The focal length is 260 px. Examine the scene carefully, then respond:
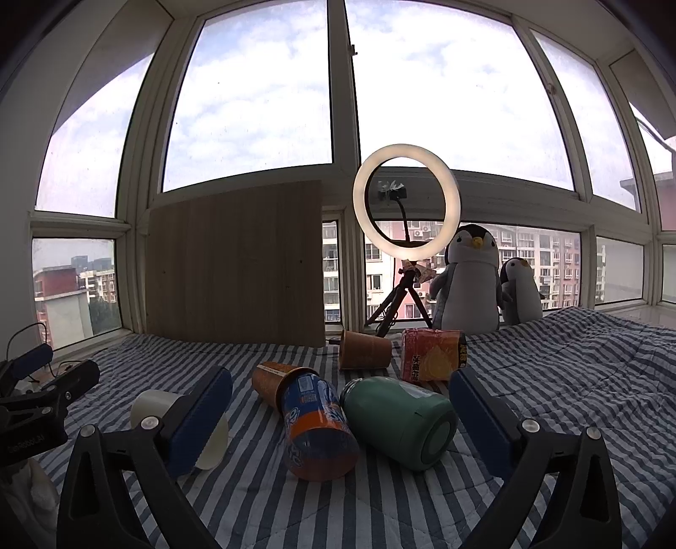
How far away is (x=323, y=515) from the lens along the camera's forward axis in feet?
0.491

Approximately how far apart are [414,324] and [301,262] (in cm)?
35.0

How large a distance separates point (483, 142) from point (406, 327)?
2.114 ft

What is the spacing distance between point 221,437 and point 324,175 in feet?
2.029

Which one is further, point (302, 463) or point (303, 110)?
point (303, 110)

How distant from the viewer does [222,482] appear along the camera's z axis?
176 millimetres

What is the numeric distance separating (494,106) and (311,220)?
0.773 m

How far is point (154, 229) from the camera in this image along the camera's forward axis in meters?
0.632

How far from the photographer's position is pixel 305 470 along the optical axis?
0.186m

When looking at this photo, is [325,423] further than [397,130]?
No

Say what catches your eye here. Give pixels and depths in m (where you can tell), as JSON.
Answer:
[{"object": "red snack canister", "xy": [431, 355], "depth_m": 0.349}, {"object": "green flask", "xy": [402, 420], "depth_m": 0.199}, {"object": "ring light", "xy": [407, 201]}, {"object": "cup", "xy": [156, 406], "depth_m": 0.192}]

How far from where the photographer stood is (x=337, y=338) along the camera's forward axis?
0.642 meters

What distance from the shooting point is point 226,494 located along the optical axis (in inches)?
6.34

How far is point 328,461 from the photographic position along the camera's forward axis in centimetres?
18.7

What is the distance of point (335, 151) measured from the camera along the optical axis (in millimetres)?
624

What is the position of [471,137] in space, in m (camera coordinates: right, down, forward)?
(0.417, -0.492, 0.641)

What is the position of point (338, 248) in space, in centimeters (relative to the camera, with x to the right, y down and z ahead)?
(-0.2, -12.0, 68.5)

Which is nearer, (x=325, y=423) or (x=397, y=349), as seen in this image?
(x=325, y=423)
